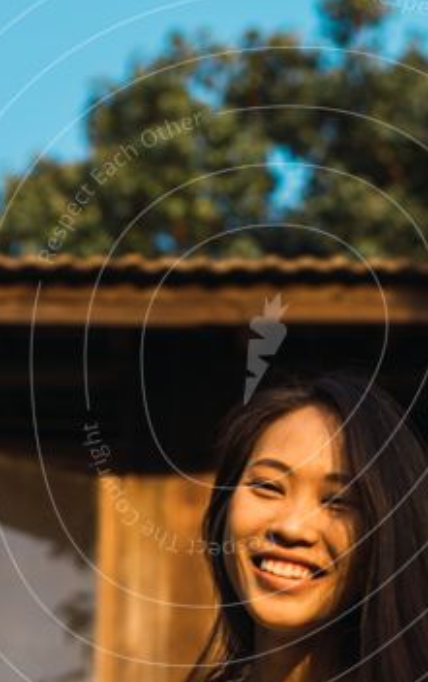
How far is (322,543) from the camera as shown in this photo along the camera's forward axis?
2.84 metres

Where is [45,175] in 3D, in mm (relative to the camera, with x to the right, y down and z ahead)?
(-2570, -2525, 27760)

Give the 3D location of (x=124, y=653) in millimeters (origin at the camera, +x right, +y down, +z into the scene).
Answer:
(-550, 1930, 11109)

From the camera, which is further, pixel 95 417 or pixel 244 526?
pixel 95 417

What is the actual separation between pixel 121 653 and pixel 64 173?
57.5 ft

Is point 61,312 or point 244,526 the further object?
point 61,312

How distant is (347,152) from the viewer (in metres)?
31.9

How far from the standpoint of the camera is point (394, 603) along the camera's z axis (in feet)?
8.86

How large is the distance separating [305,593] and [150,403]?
890 centimetres

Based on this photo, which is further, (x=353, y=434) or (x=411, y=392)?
(x=411, y=392)

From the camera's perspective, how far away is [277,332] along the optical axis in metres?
9.42

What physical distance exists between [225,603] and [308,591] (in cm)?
30

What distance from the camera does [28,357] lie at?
37.8ft

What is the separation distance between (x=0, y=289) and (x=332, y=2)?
944 inches

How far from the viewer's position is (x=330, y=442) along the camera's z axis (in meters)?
2.88

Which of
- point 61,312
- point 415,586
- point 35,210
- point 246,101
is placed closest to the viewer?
point 415,586

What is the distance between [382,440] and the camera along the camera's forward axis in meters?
2.87

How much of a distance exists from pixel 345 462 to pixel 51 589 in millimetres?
8559

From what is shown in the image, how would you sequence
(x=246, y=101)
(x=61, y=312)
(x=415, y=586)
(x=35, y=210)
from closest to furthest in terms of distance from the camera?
(x=415, y=586), (x=61, y=312), (x=35, y=210), (x=246, y=101)

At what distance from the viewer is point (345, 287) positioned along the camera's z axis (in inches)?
417

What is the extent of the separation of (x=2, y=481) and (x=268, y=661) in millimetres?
8664

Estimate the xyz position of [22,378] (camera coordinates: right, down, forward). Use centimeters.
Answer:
(-124, 24, 1170)

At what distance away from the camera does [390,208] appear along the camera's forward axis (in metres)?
29.0
